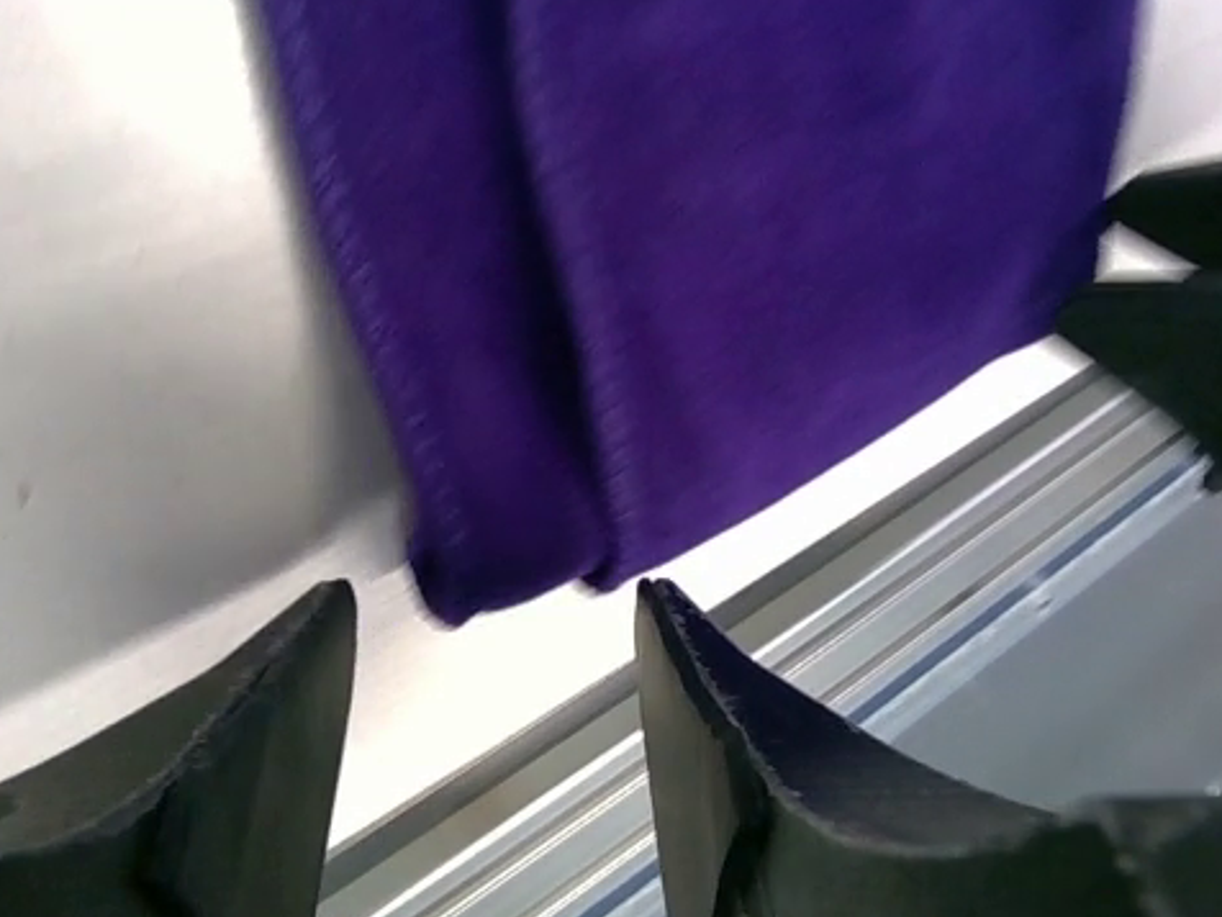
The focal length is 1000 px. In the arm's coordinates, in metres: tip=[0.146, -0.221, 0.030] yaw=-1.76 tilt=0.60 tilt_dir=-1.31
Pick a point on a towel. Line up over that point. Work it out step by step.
Towel: at (514, 532)
Spot straight below the gripper: (478, 565)
Gap right in the image ≈ 0.008 m
Gap up in the image ≈ 0.002 m
Image right, in the arm's axes = (cos(yaw), sin(yaw)) = (cos(-1.76), sin(-1.76)) = (-0.188, -0.982)
Image up, in the arm's axes = (-sin(yaw), cos(yaw)) = (0.982, -0.188)
Move = gap right · image right + gap up · image up = 0.008 · (-0.188, -0.982) + 0.002 · (0.982, -0.188) = (0.000, -0.008) m
Goal = tip + move = (0.146, -0.221) + (0.000, -0.008) = (0.146, -0.229) m
Length of the move = √(0.000² + (-0.008)²) = 0.008 m
Lined up to begin with (within 0.02 m)? 0.008 < 0.02, so yes
